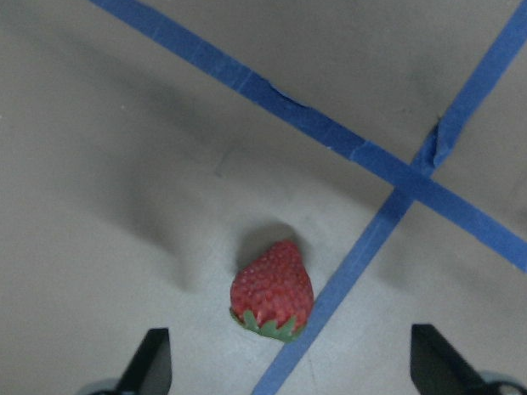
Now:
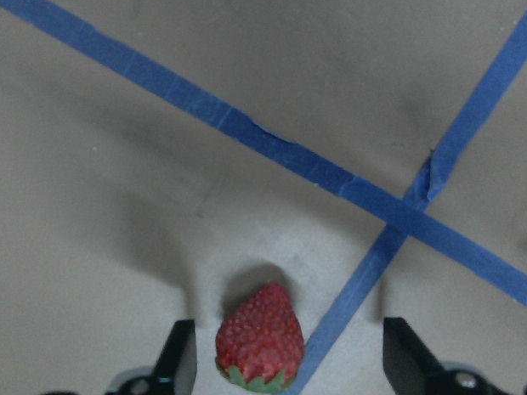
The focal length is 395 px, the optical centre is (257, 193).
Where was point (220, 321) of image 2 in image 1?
[233, 276]
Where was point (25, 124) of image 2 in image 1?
[59, 82]
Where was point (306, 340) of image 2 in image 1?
[315, 296]
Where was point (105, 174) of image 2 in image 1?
[131, 132]
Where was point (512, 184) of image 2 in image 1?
[515, 153]
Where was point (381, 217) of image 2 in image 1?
[389, 181]
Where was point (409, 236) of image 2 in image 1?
[415, 201]
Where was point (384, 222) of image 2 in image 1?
[392, 186]
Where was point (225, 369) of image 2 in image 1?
[239, 316]
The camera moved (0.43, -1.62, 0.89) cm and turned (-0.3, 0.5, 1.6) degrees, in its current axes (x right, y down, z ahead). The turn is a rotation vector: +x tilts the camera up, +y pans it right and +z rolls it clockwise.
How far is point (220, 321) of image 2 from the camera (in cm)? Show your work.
Match in image 1: (233, 276)
Lens distortion: small
With the camera's turn undone = (233, 276) rotated by (0.3, -0.5, -1.6) degrees = (232, 275)
Shift in y = 275 − 321 = -46 px
Pixels from centre = 275 − 193 = 82 px
Depth = (focal length × move down − pixels from centre × move ahead) ÷ shift = (395 × (-1.62) − 82 × 0.89) ÷ (-46) = (-639.9 − 72.98) ÷ (-46) = -712.88 ÷ (-46) = 15.5 cm
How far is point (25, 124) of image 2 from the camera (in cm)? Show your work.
Match in image 1: (59, 82)
Lens distortion: small
With the camera's turn undone = (59, 82) rotated by (0.3, -0.5, -1.6) degrees = (51, 85)
Shift in y = 85 − 124 = -39 px
Pixels from centre = 85 − 193 = -108 px
Depth = (focal length × move down − pixels from centre × move ahead) ÷ shift = (395 × (-1.62) − (-108) × 0.89) ÷ (-39) = (-639.9 − (-96.12)) ÷ (-39) = -543.78 ÷ (-39) = 13.9 cm
